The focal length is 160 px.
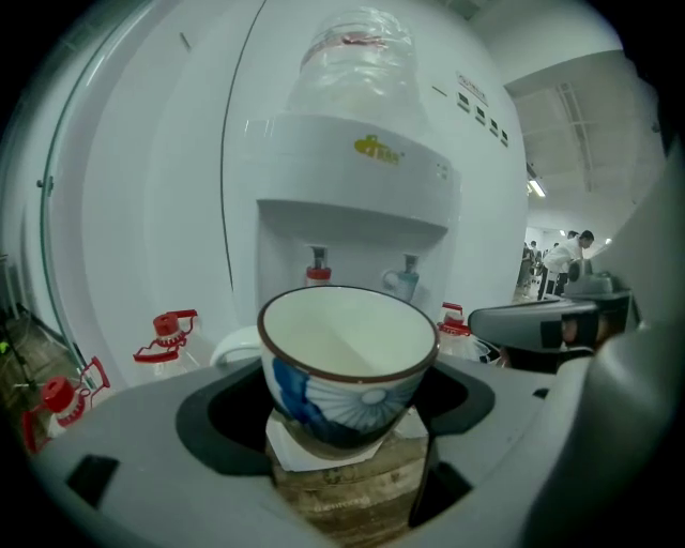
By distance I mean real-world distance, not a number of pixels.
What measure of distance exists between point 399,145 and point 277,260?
0.625 feet

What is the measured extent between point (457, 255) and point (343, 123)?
0.658m

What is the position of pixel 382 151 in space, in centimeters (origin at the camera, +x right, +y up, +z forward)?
(4.3, 13.5, 14.9)

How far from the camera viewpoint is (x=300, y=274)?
6.77 inches

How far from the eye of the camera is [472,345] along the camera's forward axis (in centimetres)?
40.3

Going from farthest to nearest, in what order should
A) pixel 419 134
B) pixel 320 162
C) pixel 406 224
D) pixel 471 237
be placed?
pixel 471 237
pixel 419 134
pixel 406 224
pixel 320 162

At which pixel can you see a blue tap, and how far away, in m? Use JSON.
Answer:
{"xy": [404, 278], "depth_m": 0.186}

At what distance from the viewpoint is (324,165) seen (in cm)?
14.0

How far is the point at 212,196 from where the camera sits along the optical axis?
322mm

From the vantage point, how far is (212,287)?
376 millimetres

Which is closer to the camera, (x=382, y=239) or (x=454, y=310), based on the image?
(x=382, y=239)

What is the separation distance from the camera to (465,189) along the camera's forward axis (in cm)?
52.2

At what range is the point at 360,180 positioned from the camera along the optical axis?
15.1 centimetres

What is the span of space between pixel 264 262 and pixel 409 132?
0.609 m

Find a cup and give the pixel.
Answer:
(349, 363)

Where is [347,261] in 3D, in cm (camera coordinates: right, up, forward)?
(0.5, 1.4, 18.4)

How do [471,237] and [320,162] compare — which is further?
[471,237]

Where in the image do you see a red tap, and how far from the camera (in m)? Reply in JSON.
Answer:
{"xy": [317, 269], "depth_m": 0.159}

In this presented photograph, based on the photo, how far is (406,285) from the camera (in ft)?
0.613

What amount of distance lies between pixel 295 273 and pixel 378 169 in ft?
0.470
